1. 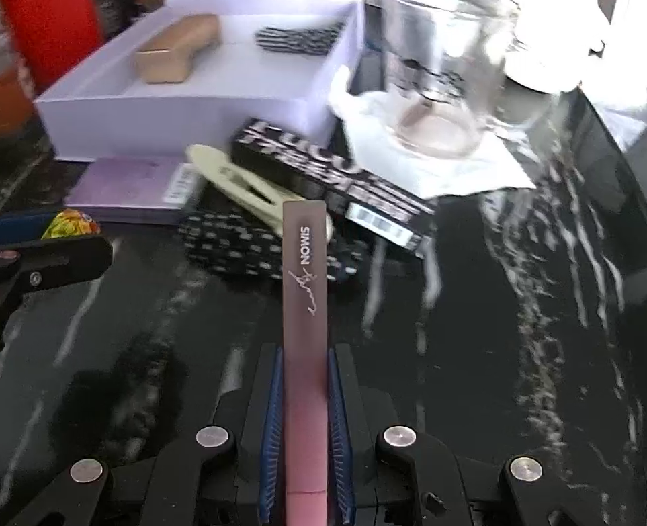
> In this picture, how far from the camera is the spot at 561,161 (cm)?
~27 centimeters
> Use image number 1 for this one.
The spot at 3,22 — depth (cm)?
~25 centimeters
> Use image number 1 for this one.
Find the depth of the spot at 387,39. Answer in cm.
~22 centimeters
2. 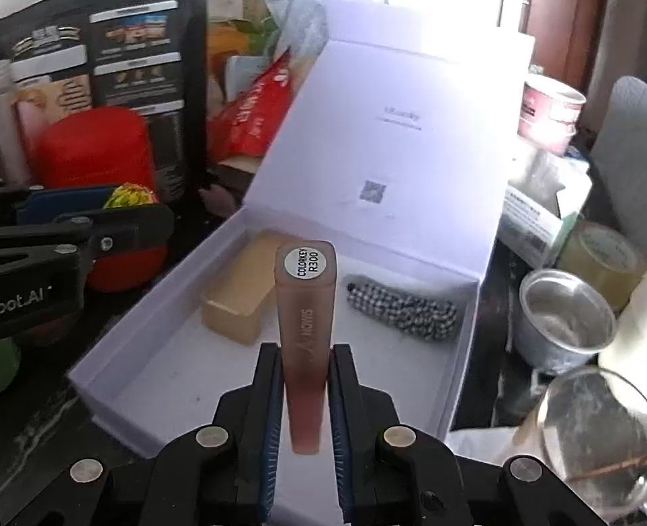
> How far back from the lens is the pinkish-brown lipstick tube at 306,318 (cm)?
~9 centimeters
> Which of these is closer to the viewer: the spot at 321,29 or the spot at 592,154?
the spot at 321,29
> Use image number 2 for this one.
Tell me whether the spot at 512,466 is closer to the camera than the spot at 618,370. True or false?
true
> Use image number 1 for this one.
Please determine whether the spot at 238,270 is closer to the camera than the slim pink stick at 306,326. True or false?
false
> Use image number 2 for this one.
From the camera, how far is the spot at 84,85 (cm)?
~32 centimeters
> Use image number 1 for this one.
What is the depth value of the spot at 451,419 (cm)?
~16 centimeters
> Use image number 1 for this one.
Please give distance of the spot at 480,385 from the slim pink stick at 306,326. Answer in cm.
~10 centimeters
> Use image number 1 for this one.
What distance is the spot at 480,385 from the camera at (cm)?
~17 centimeters
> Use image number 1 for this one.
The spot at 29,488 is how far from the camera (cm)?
~14 centimeters
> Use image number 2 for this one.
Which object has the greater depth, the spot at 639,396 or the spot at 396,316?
the spot at 396,316
